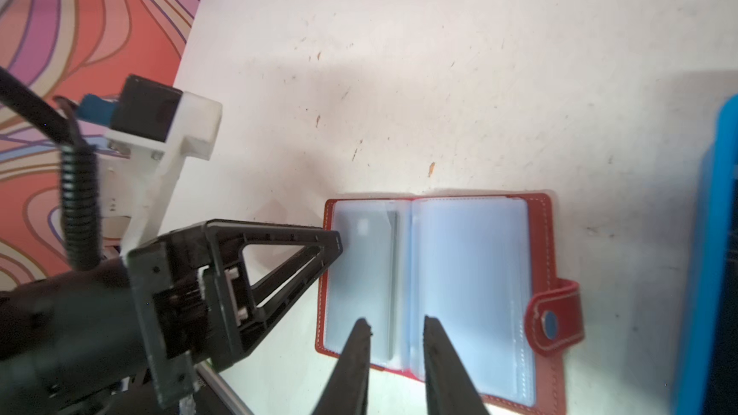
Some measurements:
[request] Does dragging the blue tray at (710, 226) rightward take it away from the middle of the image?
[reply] Yes
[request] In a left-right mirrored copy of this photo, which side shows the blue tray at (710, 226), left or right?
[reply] Left
